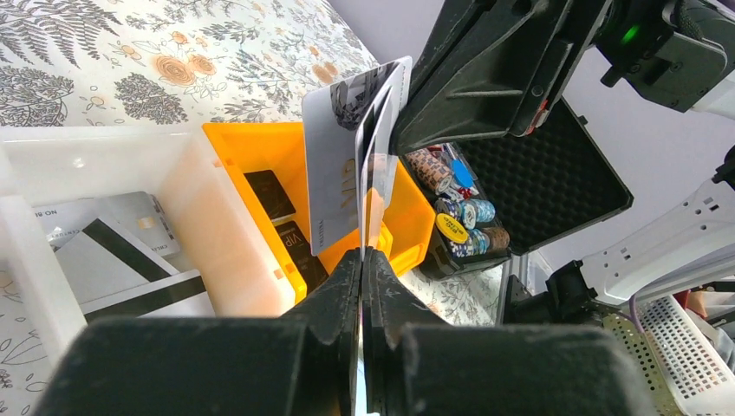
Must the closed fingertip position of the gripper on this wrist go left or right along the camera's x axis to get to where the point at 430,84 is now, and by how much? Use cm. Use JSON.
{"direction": "right", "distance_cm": 2.8}

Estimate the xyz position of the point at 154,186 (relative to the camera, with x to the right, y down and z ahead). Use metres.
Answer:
(-0.165, -0.019, 0.284)

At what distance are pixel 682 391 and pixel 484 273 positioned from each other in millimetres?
477

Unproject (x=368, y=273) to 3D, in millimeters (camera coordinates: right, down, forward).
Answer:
(0, 18, 112)

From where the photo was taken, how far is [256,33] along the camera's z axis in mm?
532

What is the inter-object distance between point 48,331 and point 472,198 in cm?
55.2

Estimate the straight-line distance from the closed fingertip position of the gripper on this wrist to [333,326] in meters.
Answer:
0.076

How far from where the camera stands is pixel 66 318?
159 mm

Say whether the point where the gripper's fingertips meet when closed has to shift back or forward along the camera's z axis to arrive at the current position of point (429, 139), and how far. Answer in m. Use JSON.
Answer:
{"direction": "forward", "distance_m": 0.027}

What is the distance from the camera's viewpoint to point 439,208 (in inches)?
20.50

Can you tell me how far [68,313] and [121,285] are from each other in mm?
85

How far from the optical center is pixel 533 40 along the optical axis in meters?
0.172

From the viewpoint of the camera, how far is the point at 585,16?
172mm

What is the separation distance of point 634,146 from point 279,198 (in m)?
0.694

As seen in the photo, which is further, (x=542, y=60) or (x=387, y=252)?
(x=387, y=252)

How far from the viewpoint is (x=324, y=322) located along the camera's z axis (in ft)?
0.248

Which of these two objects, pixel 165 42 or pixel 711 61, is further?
pixel 165 42

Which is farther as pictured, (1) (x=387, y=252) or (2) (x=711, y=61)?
(1) (x=387, y=252)

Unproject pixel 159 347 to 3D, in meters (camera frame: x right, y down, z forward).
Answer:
(-0.018, 0.011, 0.031)

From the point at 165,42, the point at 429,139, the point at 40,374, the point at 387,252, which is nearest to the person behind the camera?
the point at 429,139

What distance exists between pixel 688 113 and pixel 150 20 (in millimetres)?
844

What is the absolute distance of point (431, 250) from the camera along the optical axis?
19.05 inches

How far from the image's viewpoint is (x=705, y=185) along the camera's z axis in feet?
1.363

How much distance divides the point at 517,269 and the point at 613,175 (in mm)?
242

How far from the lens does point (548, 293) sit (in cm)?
58.7

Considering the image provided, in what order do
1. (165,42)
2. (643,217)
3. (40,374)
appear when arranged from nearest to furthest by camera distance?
1. (40,374)
2. (165,42)
3. (643,217)

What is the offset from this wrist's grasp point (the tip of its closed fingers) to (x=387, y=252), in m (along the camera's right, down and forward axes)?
(0.020, 0.020, 0.207)
